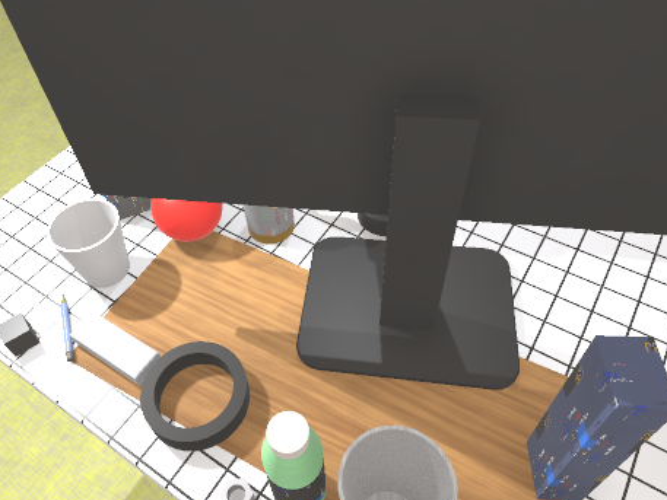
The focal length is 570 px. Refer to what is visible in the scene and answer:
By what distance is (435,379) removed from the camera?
1.837 feet

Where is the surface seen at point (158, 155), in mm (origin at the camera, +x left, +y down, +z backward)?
(150, -81, -477)

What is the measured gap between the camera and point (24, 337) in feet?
1.904

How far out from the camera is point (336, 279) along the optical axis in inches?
24.95

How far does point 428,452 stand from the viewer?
0.427 metres

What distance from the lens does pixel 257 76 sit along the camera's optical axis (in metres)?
0.404

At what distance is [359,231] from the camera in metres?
0.690

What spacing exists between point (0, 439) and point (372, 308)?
3.212 ft

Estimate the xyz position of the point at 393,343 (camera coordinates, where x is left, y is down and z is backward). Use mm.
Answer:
(-60, 94, -583)

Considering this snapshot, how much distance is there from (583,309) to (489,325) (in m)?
0.106

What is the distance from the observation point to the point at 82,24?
15.13 inches

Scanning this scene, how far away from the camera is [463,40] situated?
1.199 ft

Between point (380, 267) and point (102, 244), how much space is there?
0.984ft

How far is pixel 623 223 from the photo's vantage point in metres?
0.479

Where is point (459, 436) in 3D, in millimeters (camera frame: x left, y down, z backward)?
(-114, 170, -534)
